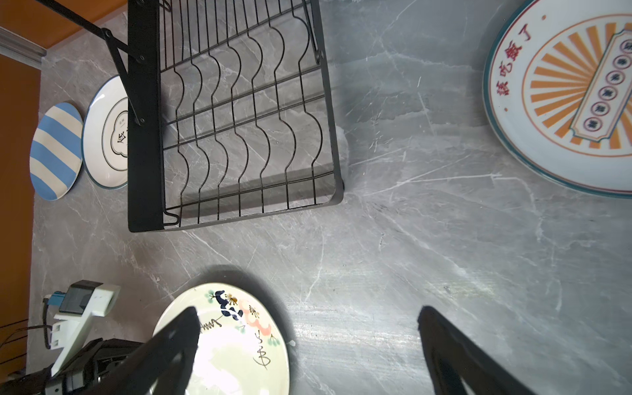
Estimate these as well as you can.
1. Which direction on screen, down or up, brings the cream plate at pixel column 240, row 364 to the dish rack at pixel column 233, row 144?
up
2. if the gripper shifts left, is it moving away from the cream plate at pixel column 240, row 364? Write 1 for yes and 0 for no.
0
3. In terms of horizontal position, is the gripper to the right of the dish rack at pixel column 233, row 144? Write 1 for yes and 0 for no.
1
